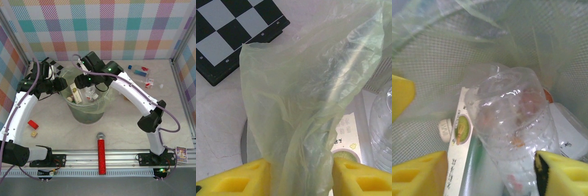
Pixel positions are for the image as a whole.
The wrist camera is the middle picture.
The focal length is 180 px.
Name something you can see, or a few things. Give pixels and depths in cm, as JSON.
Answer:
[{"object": "black-and-grey checkerboard", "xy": [217, 27], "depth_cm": 28.6}, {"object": "thin pale-green plastic liner", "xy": [308, 104], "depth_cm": 8.0}]

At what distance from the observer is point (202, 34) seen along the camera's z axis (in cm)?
27.6

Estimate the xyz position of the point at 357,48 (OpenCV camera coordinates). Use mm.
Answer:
(27, -21, 73)

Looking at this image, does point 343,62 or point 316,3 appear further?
point 316,3

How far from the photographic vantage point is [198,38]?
273 mm

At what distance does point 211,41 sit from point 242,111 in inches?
4.99

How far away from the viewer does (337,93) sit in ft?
0.241

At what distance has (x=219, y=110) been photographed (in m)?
0.313

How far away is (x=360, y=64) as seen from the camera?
0.239ft

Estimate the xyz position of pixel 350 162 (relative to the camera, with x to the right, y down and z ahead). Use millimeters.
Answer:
(26, 30, 80)

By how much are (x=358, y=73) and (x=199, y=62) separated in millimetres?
263

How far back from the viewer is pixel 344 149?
5.41 inches

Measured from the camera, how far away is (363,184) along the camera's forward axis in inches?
2.72

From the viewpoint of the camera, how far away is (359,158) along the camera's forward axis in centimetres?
14.1

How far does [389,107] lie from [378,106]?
13 mm

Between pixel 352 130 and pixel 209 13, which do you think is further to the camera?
pixel 209 13

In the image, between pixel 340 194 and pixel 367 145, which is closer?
pixel 340 194
